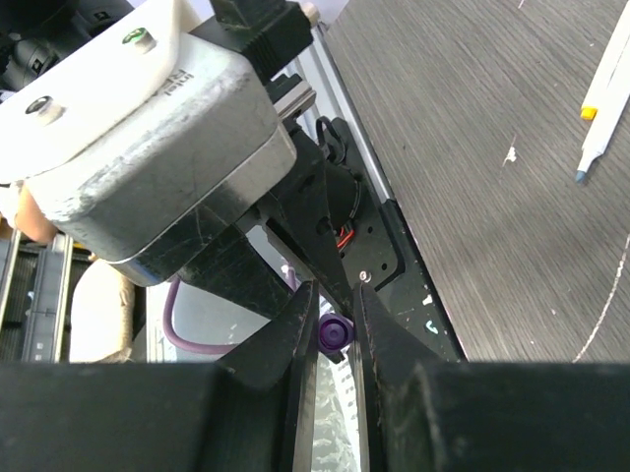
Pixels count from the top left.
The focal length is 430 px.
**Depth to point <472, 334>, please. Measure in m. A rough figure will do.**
Approximately 0.29m.

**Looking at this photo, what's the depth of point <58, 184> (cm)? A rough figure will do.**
Point <58, 184> sits about 7cm away.

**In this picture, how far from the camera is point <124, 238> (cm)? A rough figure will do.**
Close to 8cm.

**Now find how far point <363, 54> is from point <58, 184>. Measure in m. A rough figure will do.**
Approximately 0.43m.

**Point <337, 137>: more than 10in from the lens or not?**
Yes.

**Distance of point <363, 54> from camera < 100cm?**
Yes.

